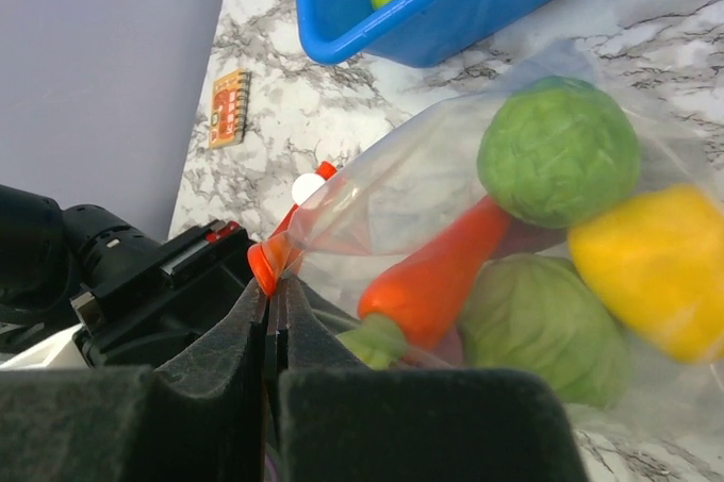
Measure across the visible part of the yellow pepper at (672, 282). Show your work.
Actual span ≈ 9.2 cm
Endpoints: (630, 198), (711, 360)
Span in the image = sqrt((711 - 630)^2 + (360 - 198)^2) = 181 px
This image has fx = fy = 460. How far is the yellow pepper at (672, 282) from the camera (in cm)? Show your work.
Depth = focal length * actual span / span in the image = 460 * 9.2 / 181 = 23.4 cm
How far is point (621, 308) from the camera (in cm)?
23.5
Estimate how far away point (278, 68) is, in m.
0.601
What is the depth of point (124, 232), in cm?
27.1
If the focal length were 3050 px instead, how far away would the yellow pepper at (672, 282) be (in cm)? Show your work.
Depth = focal length * actual span / span in the image = 3050 * 9.2 / 181 = 155.0 cm
